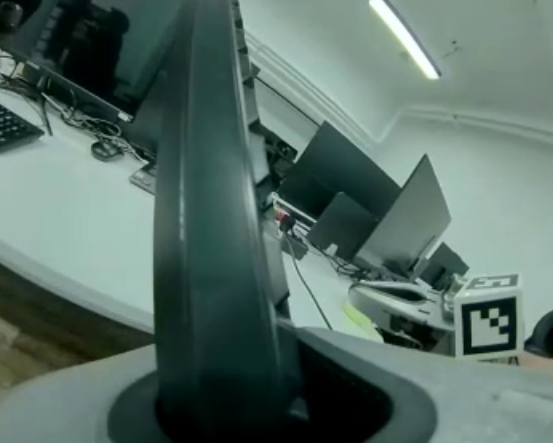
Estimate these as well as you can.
Query: How distant is the surface at (379,119) from the surface at (459,125)? Roughly is fine.
Result: 4 feet
Query: How distant is the surface at (224,61) from the surface at (432,120)? Roughly is fine.
Result: 13 feet
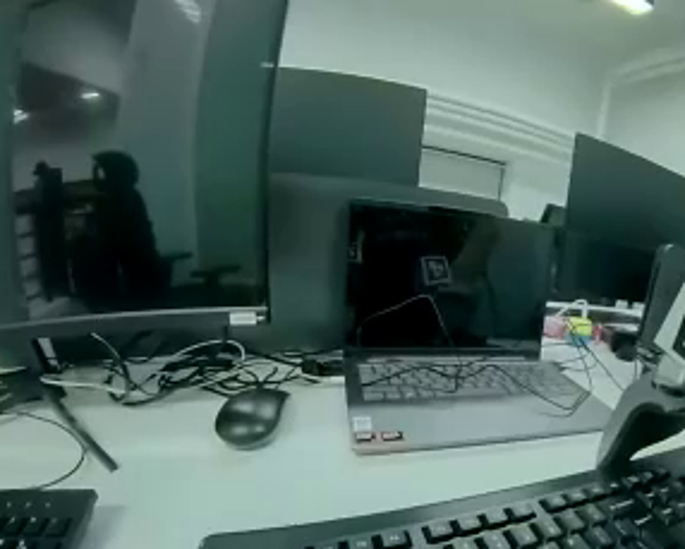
Query: How distant is the surface at (480,356) from the surface at (291,483)? Roughly is fine.
Result: 1 foot
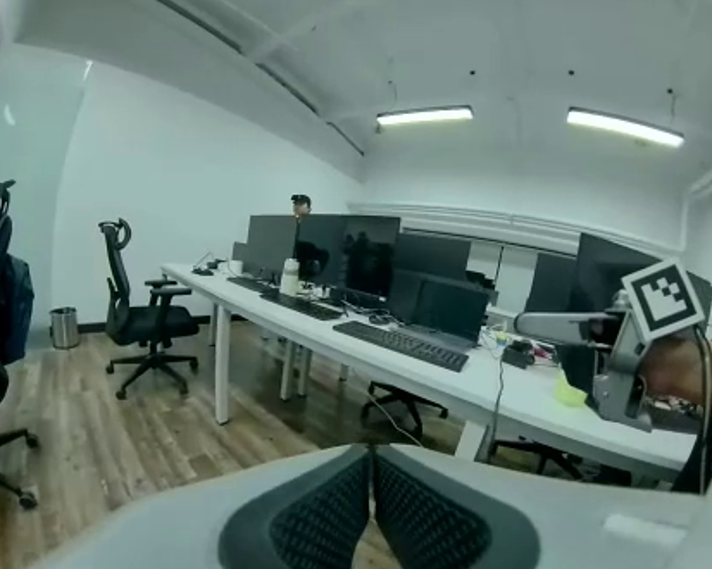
Query: How distant is the surface at (416,519) from the surface at (154,226)? Roughly is fine.
Result: 10 feet
